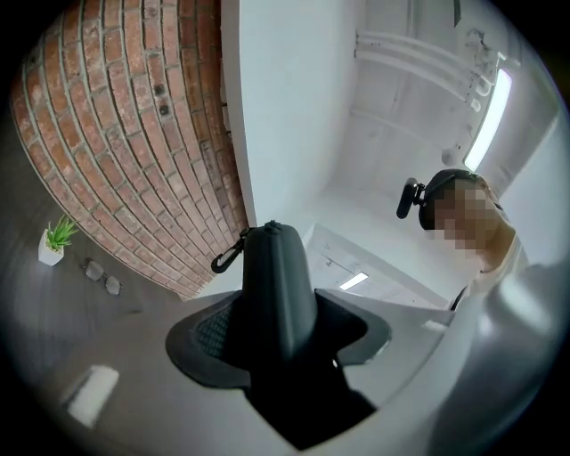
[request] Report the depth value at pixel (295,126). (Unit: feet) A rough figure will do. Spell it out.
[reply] two feet
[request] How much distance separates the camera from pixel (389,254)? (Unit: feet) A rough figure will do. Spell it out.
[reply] four feet
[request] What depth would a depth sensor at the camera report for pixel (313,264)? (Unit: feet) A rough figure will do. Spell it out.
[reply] thirteen feet
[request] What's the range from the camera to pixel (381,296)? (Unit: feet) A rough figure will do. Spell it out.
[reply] ten feet
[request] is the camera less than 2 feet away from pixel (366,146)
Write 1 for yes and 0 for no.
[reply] 0
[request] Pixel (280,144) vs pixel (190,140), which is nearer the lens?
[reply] pixel (190,140)
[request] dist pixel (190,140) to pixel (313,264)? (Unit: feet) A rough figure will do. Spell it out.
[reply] fourteen feet
